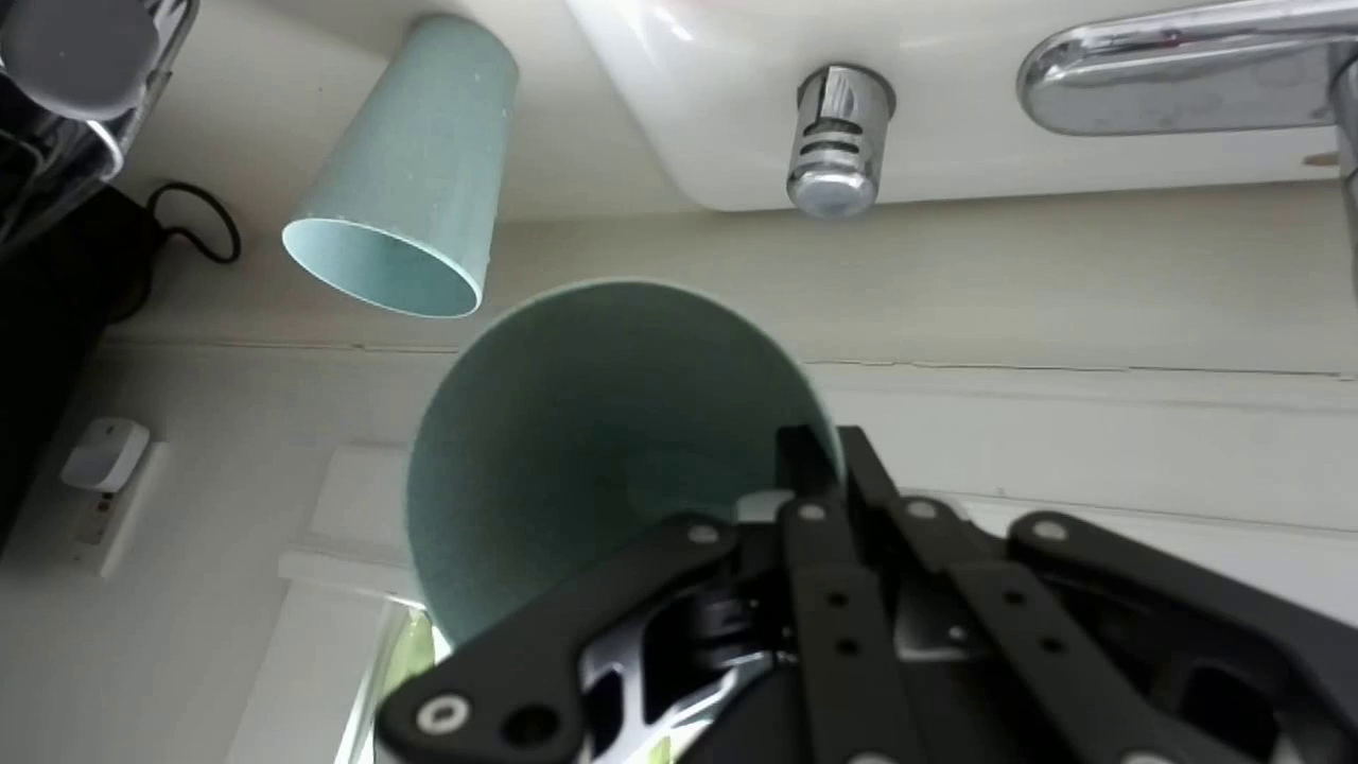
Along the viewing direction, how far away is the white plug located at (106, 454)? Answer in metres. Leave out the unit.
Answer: 0.645
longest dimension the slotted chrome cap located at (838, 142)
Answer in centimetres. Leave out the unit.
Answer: 6.7
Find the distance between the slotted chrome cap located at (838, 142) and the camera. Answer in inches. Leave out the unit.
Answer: 13.3
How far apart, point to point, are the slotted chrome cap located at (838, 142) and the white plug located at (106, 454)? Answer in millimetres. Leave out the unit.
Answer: 647
